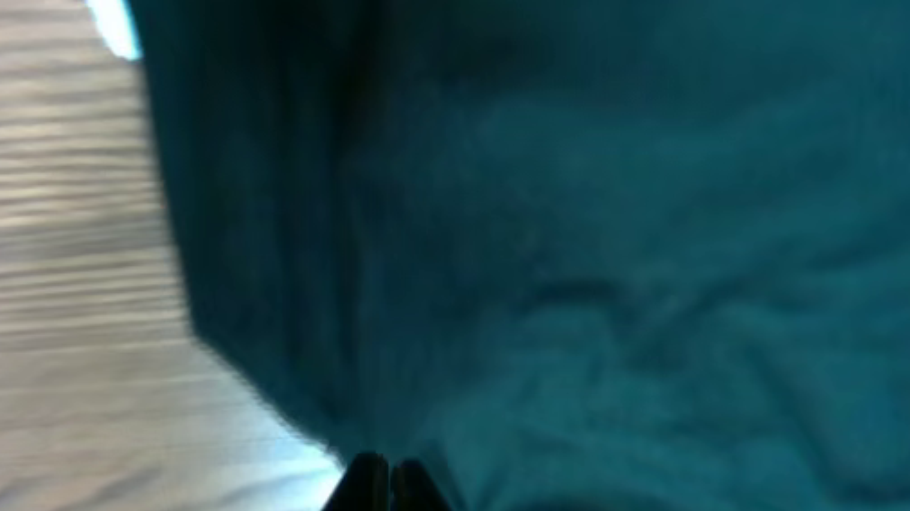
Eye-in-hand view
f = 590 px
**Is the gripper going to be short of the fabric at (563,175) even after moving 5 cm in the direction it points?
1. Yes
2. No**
1

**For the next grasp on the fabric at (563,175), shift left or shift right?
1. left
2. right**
2

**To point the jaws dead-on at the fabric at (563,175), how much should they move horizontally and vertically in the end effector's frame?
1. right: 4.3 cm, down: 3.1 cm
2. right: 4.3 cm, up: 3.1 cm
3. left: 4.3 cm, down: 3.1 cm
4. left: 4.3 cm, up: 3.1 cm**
2

